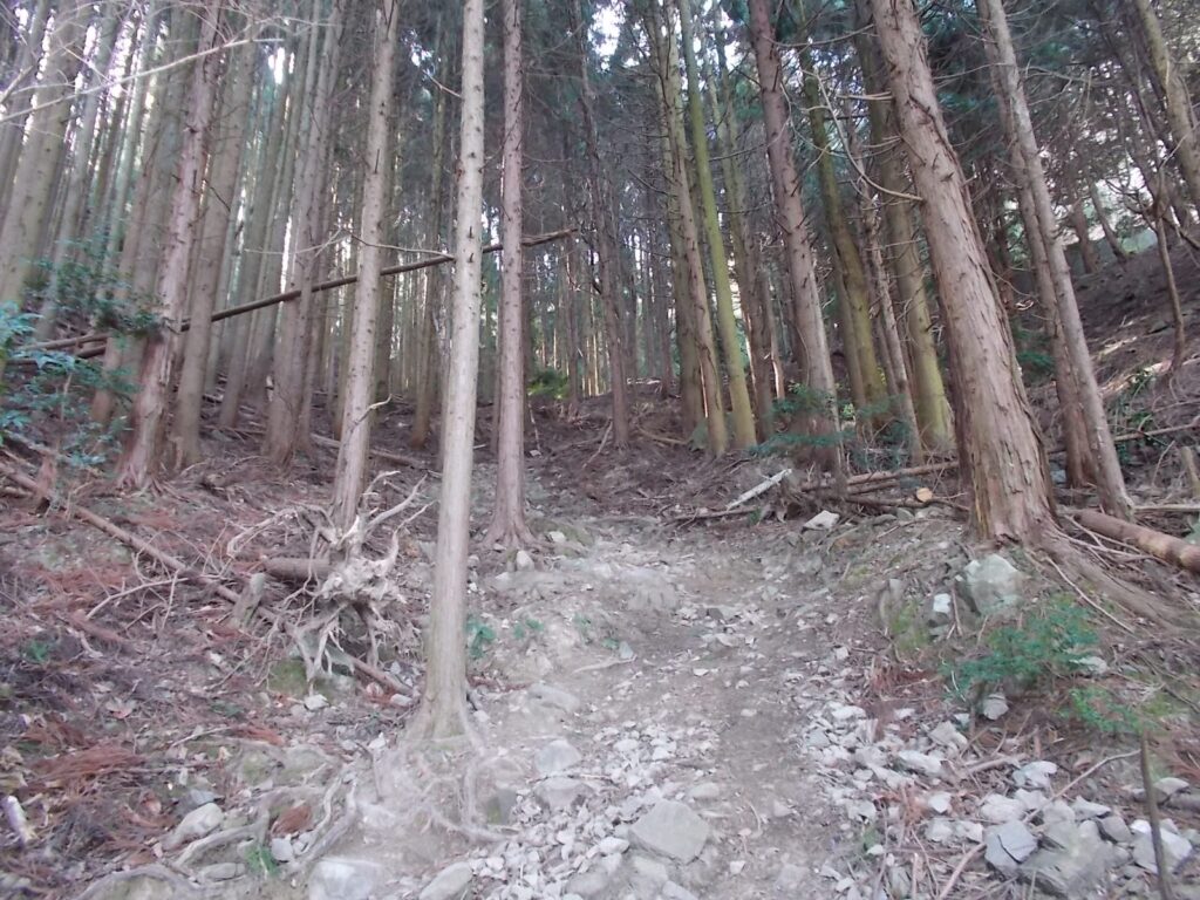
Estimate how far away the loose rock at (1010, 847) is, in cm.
248.0
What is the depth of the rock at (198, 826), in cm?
272.0
